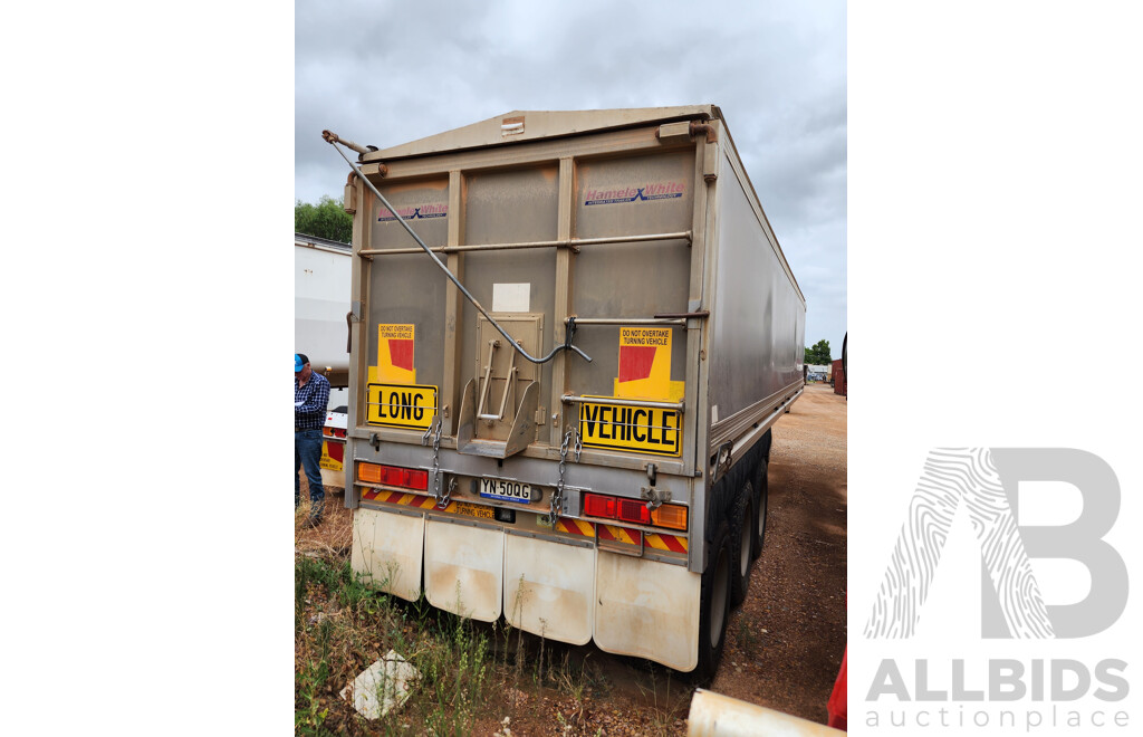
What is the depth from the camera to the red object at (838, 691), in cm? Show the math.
Opposite edges: (846, 648), (846, 731)
Actual size across the line of sight ≈ 35.2 cm
Size in pixels = 731 - 648 = 83 px
Focal length ≈ 530 px
Depth = focal length * actual size / size in pixels = 530 * 35.2 / 83 = 224.8 cm
